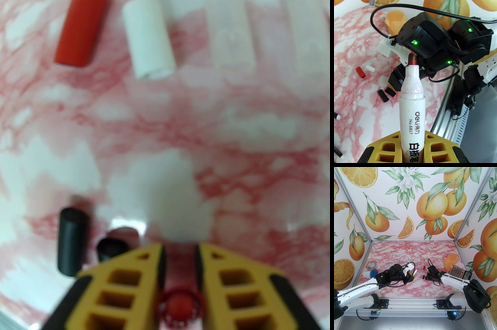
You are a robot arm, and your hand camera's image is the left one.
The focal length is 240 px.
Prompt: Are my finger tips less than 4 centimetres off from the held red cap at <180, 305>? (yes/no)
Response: Yes.

